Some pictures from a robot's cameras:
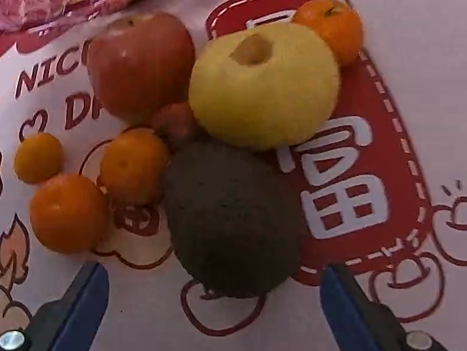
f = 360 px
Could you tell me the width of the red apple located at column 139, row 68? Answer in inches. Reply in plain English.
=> In reality, the red apple located at column 139, row 68 is 2.6 inches wide.
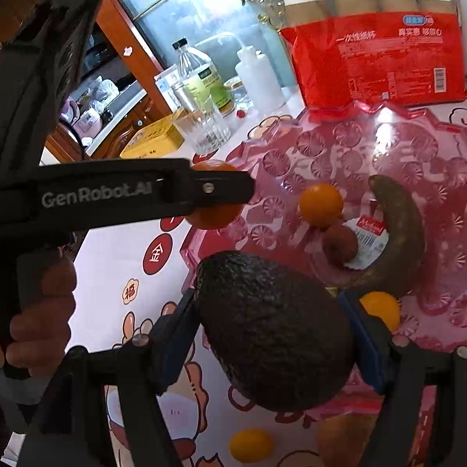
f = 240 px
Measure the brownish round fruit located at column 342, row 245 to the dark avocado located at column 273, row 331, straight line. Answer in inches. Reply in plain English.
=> The distance separating the brownish round fruit located at column 342, row 245 and the dark avocado located at column 273, row 331 is roughly 5.1 inches.
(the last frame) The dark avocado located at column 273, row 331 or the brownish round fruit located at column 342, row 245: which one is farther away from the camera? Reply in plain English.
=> Comparing how far the dark avocado located at column 273, row 331 and the brownish round fruit located at column 342, row 245 are from the camera, the farther is the brownish round fruit.
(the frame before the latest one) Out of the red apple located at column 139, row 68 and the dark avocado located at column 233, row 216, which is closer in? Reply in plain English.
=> In the depth comparison of the red apple located at column 139, row 68 and the dark avocado located at column 233, row 216, the closer one is the dark avocado.
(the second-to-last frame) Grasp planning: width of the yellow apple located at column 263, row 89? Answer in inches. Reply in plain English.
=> To fit around the yellow apple located at column 263, row 89, the fingers should spread 2.9 inches.
